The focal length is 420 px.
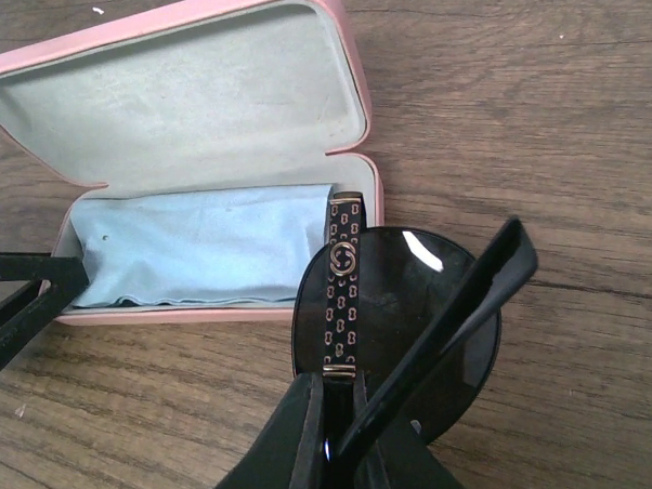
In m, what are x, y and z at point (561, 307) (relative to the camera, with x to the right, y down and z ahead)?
(0.083, 0.022, 0.147)

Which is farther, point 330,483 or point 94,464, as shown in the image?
point 94,464

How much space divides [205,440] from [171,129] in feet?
0.427

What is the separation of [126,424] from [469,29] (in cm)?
24.1

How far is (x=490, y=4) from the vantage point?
207 mm

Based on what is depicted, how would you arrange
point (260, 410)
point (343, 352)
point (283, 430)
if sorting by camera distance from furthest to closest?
1. point (260, 410)
2. point (343, 352)
3. point (283, 430)

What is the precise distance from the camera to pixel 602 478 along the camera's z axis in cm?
12.6

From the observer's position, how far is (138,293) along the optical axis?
0.193 meters

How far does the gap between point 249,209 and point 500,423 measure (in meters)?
0.129

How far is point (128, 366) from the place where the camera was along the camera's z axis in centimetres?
19.1

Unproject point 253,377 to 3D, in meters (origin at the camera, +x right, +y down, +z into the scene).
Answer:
(-0.029, 0.054, 0.171)

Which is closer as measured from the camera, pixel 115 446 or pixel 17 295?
pixel 115 446

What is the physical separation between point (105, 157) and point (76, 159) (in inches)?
0.60

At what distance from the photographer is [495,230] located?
0.538 ft

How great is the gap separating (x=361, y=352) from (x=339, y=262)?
2.4 centimetres

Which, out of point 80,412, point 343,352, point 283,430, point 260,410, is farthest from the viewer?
point 80,412

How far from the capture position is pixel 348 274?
0.106 meters

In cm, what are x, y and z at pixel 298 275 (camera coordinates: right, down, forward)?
(-1.1, 1.3, 17.2)

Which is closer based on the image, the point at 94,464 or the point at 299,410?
the point at 299,410

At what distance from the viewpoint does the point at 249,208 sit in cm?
18.9

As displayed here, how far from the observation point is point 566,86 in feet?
0.584

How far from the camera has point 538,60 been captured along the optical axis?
0.613 ft

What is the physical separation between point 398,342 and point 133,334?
141 millimetres
